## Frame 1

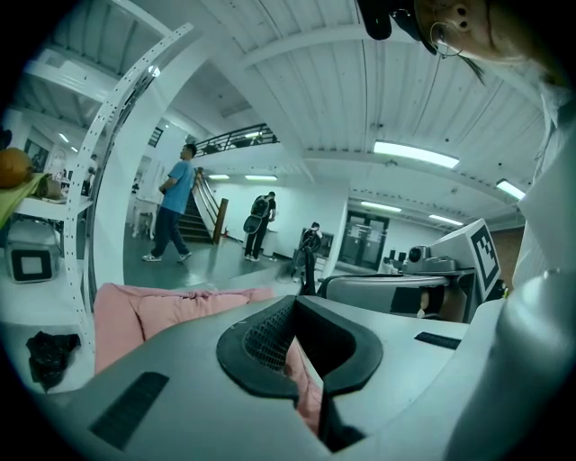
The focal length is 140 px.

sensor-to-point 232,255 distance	9.5 feet
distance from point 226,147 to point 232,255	11.7 feet
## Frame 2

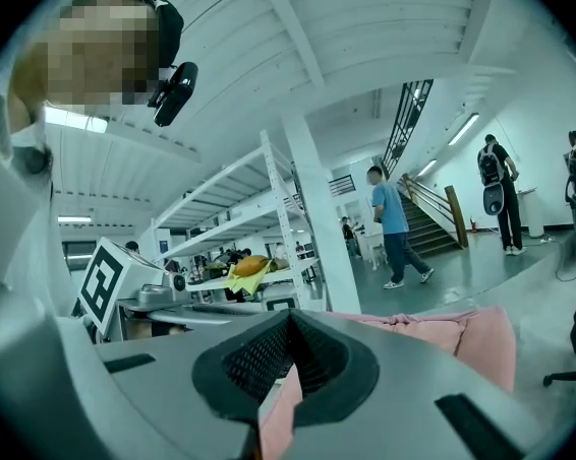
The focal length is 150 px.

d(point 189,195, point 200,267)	3.0 feet
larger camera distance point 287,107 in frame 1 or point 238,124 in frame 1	point 238,124 in frame 1
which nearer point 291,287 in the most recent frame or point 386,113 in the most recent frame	point 291,287 in the most recent frame
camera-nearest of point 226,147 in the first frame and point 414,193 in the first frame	point 414,193 in the first frame
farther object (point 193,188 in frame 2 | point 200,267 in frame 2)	point 193,188 in frame 2
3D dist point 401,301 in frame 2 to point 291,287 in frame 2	4.4 feet
